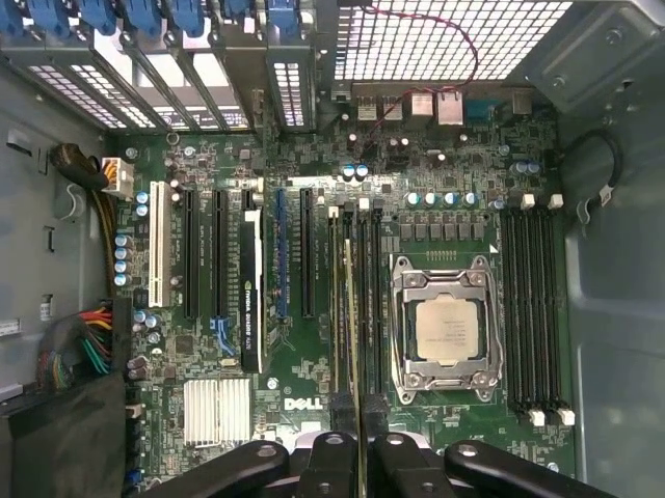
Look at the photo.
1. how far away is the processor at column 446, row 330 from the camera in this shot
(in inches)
11.2 inches.
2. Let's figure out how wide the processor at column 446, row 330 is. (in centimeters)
4.4 centimeters.
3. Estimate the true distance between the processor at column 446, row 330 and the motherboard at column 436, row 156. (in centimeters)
12.4 centimeters.
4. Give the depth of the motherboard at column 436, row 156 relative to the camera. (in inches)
11.6 inches.
